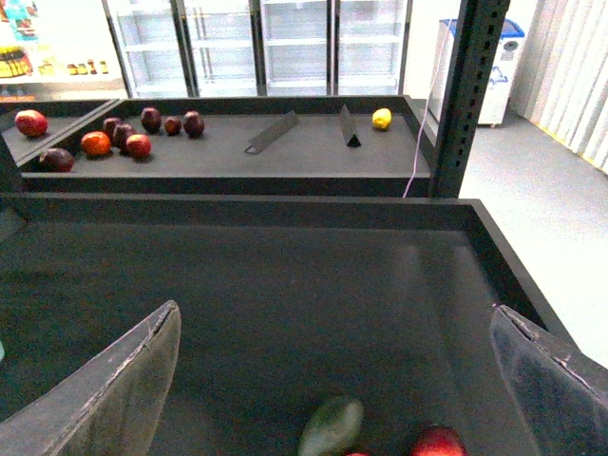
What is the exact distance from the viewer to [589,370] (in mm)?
74

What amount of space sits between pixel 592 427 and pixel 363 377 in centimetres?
50.1

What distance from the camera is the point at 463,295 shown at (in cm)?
68.2

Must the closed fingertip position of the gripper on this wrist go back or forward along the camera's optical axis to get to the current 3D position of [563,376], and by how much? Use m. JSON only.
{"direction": "back", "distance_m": 0.025}

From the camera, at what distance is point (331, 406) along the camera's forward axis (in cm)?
47.4

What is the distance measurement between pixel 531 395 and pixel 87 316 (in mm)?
716

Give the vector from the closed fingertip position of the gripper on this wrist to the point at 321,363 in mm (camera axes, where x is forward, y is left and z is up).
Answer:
(462, -18, -172)

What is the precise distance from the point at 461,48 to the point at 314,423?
0.68 meters

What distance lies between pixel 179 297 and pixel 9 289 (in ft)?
1.10

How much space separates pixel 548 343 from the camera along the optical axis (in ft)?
0.27

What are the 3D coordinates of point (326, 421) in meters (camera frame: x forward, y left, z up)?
(0.456, -0.027, -0.229)

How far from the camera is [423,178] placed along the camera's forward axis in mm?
901

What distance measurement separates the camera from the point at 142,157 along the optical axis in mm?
1205

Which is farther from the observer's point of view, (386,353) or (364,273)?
(364,273)

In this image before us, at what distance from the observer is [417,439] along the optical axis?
1.446ft

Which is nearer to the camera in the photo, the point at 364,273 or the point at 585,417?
the point at 585,417

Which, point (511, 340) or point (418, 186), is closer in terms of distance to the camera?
point (511, 340)

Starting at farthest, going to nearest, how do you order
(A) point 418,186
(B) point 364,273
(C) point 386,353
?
1. (A) point 418,186
2. (B) point 364,273
3. (C) point 386,353

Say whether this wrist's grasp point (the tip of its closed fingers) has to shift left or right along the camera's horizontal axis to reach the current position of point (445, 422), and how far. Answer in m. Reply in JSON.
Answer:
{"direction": "right", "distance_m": 0.172}

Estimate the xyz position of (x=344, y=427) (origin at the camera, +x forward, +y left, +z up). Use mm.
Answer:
(447, -48, -233)

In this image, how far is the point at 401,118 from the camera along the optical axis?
1.50 metres

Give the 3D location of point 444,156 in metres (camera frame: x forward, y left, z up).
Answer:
(0.819, -0.304, 0.166)

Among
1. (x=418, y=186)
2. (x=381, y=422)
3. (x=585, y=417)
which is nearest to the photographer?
(x=585, y=417)

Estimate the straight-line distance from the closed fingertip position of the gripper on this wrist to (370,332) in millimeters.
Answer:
541

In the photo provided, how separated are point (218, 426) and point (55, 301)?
1.365ft

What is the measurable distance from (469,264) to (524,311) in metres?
0.17

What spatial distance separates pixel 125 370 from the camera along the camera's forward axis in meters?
0.07
